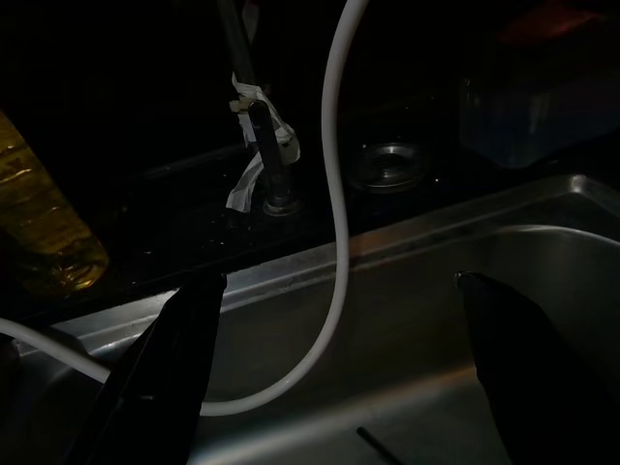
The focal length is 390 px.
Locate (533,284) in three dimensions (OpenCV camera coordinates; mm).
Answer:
(199, 56, 349)

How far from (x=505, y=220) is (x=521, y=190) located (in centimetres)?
3.2

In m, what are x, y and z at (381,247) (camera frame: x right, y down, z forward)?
(0.060, 0.022, 0.341)

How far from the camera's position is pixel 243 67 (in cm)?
28.9

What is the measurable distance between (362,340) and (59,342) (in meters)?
0.264

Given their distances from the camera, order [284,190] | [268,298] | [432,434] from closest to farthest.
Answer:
[284,190] < [268,298] < [432,434]

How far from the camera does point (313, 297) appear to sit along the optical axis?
345 millimetres

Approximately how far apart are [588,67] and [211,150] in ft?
1.065

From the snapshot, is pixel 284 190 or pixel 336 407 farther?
pixel 336 407

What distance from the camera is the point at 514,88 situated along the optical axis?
1.044 ft

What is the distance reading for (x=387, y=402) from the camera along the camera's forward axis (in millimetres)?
417

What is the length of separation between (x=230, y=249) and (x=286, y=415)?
0.192 m

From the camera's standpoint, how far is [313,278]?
13.37 inches

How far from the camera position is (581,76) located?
1.031 ft

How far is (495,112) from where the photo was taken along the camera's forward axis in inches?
13.33

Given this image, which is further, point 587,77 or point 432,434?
point 432,434

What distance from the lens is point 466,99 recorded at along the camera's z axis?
35.8 centimetres

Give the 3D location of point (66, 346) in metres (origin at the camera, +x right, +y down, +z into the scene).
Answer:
(-0.201, 0.102, 0.316)

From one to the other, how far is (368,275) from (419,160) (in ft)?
0.398

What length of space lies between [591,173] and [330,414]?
0.339 m

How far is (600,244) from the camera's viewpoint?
30.6cm

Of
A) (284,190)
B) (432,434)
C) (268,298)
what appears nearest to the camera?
(284,190)

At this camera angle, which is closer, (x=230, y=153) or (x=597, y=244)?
(x=597, y=244)
